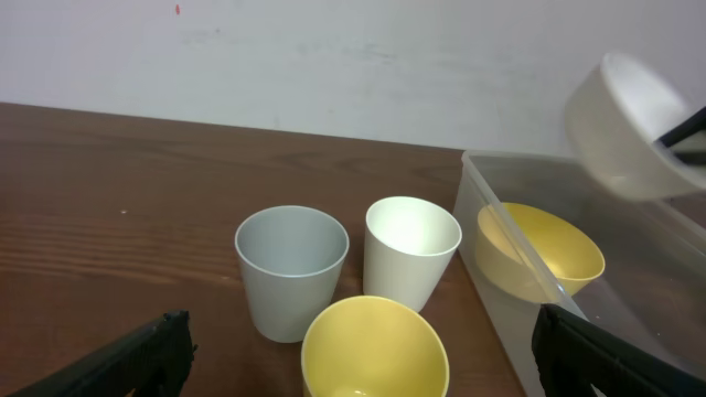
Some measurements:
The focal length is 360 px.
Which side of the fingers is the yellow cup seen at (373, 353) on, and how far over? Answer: 12 mm right
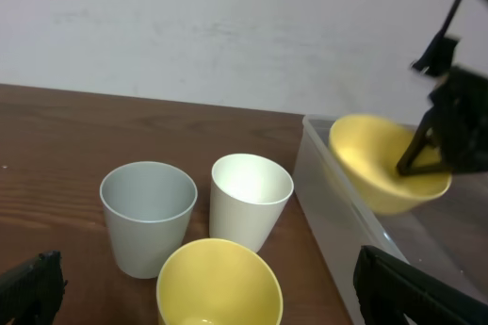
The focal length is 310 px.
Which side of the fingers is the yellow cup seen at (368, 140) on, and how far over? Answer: 201 mm right
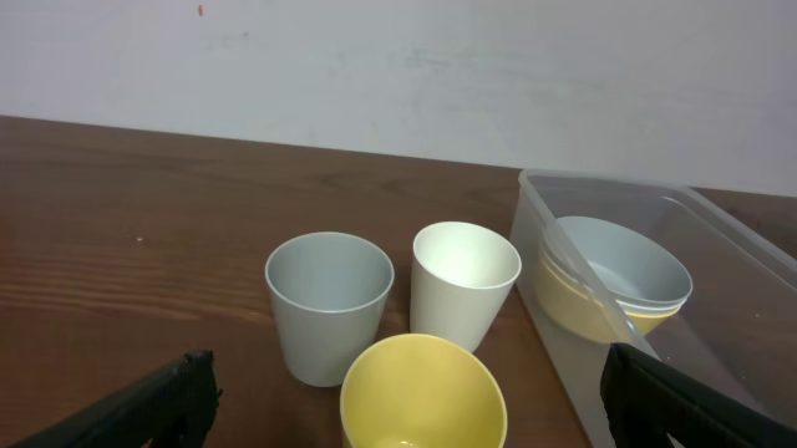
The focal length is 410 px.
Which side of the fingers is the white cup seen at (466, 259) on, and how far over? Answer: 51 mm right
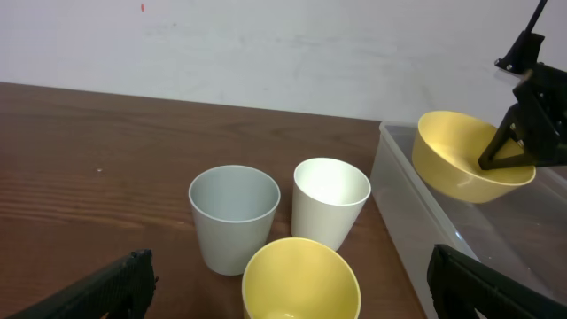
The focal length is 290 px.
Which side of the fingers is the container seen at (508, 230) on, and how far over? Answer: 296 mm right
